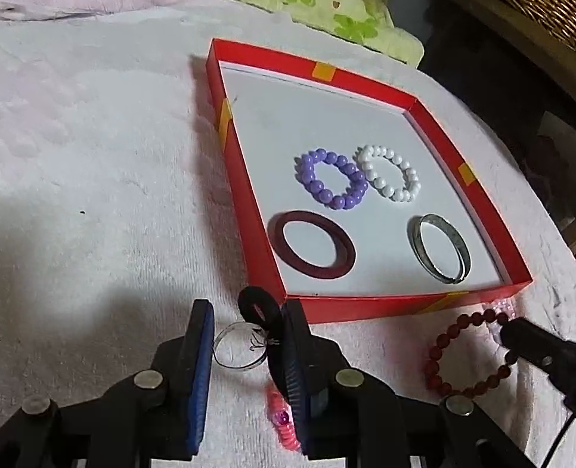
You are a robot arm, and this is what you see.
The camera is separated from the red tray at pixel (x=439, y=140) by 39 centimetres.
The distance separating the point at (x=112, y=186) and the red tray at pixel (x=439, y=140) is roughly 35 centimetres.
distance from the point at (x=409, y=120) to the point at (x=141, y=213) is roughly 36 centimetres
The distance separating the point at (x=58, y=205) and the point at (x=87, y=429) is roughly 15 centimetres.
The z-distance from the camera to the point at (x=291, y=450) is 15 centimetres.
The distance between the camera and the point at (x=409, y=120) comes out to 43 centimetres.
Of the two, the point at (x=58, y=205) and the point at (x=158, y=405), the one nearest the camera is the point at (x=158, y=405).
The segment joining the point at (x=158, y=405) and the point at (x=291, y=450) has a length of 11 centimetres.
